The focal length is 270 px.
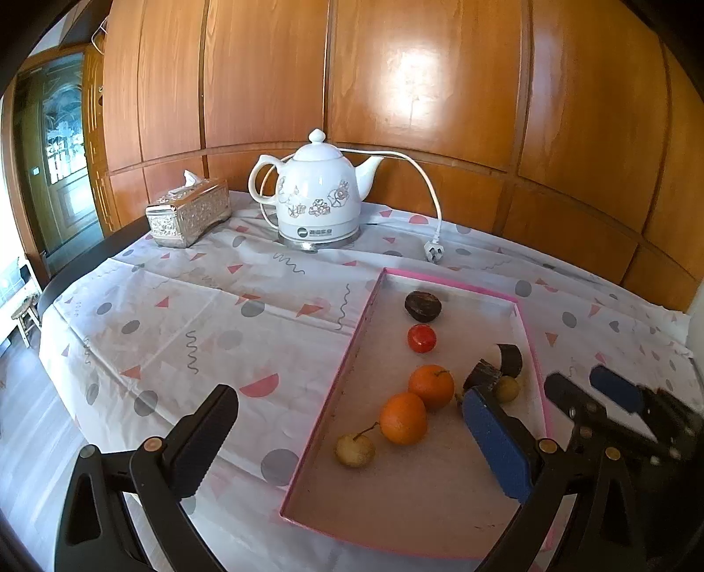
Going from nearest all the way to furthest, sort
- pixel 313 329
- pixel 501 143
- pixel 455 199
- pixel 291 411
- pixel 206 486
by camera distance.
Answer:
pixel 206 486 → pixel 291 411 → pixel 313 329 → pixel 501 143 → pixel 455 199

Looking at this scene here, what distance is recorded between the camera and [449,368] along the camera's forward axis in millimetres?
251

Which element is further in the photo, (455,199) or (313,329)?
(455,199)

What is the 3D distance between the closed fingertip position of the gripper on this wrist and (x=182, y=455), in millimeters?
87

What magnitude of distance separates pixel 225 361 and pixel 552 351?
394mm

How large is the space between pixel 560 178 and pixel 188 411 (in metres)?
0.676

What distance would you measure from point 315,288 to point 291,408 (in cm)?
17.4

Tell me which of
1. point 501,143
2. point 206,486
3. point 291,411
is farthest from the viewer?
point 501,143

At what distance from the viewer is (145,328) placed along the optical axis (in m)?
0.279

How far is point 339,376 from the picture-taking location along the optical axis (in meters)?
0.211

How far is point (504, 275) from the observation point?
1.342 ft

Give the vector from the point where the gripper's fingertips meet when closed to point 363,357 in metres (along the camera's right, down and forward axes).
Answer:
(0.014, 0.014, 0.129)

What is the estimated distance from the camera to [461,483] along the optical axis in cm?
16.0

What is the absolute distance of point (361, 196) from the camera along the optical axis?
0.434 metres

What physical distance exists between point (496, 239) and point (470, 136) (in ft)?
0.689

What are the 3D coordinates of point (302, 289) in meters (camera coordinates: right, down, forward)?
(-0.061, -0.022, 0.346)

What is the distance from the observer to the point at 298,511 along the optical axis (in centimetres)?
14.4

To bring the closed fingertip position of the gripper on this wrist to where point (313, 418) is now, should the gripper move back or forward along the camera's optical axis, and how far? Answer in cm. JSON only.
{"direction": "forward", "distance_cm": 7.8}

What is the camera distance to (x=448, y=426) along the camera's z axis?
0.200m

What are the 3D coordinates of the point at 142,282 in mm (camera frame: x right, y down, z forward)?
(-352, -41, 360)

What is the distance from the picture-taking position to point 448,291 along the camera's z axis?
0.330 metres

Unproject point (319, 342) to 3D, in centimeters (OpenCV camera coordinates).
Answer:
(-3.1, 3.7, 27.7)

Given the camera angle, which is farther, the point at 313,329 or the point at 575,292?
the point at 575,292

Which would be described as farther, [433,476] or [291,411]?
[291,411]

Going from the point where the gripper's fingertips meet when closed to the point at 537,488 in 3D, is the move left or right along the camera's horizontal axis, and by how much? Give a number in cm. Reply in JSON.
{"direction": "right", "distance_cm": 4.9}

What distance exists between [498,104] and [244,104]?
553mm

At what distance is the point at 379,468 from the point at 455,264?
35.2cm
